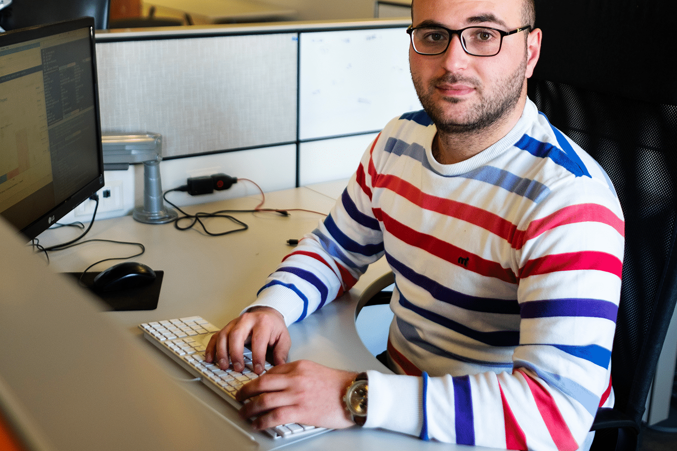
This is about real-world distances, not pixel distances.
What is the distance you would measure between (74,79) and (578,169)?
877mm

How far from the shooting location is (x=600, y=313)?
0.89m

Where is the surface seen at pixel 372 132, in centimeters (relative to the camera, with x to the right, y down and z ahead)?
(10, -27, 216)

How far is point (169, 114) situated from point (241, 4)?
375 cm

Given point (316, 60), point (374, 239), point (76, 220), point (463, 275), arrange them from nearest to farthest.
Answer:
point (463, 275), point (374, 239), point (76, 220), point (316, 60)

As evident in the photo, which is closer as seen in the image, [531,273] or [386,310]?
[531,273]

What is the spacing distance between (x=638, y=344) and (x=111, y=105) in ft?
3.99

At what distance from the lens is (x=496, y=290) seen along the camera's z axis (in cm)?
105

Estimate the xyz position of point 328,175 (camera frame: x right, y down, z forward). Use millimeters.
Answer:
(-27, -142, 2106)

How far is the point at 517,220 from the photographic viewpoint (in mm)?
1001

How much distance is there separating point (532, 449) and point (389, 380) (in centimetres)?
18

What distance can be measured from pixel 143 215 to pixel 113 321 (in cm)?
142

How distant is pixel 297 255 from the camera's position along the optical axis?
1286 millimetres

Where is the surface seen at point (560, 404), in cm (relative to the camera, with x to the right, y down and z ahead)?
(26, 21, 87)

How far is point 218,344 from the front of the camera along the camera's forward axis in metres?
1.04

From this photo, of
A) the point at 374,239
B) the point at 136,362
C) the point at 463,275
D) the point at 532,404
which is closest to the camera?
the point at 136,362

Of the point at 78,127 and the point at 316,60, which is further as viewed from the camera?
the point at 316,60

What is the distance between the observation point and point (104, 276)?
1311mm

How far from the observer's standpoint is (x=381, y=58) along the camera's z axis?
2.09 m

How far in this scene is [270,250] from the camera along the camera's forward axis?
1.55 meters

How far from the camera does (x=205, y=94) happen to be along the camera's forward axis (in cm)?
182

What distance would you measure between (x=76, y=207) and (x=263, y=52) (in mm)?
610

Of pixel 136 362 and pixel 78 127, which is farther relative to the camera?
pixel 78 127
